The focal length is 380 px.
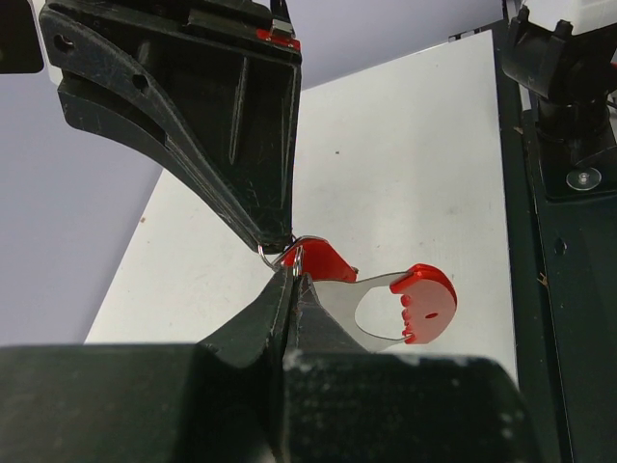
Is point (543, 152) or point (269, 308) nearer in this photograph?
point (269, 308)

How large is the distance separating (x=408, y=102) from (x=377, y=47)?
0.183 metres

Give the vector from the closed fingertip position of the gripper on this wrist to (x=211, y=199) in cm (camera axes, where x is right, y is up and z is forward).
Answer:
(-3.4, 3.2, 0.7)

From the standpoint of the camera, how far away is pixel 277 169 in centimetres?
15.2

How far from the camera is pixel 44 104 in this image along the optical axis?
673mm

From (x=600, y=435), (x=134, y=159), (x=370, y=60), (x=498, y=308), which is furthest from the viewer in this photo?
(x=134, y=159)

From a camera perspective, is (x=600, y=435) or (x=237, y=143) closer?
(x=237, y=143)

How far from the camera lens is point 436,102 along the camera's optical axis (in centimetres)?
56.1

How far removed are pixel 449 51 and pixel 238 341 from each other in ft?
2.167

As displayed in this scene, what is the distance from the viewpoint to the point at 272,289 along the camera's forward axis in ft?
0.392

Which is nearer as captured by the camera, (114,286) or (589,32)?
(589,32)

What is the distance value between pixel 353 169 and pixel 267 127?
432 millimetres

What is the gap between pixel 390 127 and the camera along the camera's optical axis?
58.0cm

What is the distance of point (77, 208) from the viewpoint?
2.316ft

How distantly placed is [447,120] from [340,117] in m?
0.189

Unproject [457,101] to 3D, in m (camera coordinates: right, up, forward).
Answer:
(0.217, 0.193, 0.542)

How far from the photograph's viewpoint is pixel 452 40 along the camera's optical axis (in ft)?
2.092

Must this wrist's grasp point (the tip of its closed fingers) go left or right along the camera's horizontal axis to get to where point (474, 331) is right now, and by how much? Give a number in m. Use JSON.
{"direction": "right", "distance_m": 0.173}

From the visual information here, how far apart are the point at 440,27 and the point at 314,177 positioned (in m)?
0.349

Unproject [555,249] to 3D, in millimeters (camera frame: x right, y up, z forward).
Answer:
(251, -14, 378)

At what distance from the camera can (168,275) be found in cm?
66.4

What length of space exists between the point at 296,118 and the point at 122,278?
26.87 inches

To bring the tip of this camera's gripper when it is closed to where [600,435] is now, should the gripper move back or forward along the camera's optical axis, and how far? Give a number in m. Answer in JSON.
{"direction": "forward", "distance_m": 0.145}

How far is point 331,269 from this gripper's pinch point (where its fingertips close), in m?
0.019

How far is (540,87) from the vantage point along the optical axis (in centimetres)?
35.3

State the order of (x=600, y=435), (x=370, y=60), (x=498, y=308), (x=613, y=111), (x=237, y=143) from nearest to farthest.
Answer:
1. (x=237, y=143)
2. (x=600, y=435)
3. (x=498, y=308)
4. (x=613, y=111)
5. (x=370, y=60)

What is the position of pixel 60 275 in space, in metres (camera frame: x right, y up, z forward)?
(-0.439, -0.070, 0.668)
